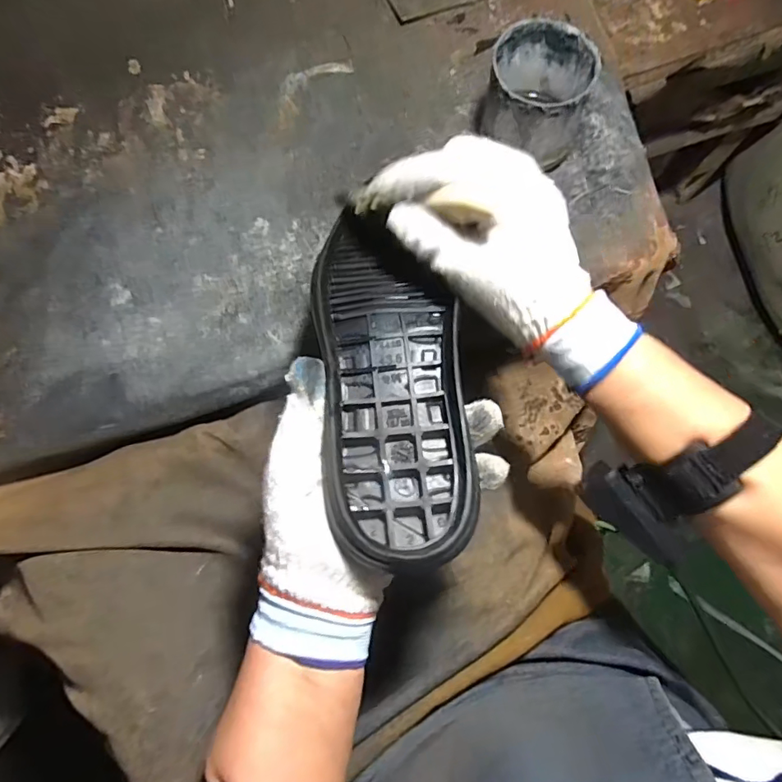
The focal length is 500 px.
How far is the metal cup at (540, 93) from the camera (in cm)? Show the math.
Edges: (560, 20), (511, 145)
Real size ≈ 12.3 cm
Apparent size = sqrt((560 - 511)^2 + (145 - 20)^2) = 134 px
Depth = focal length * real size / apparent size = 500 * 12.3 / 134 = 45.9 cm
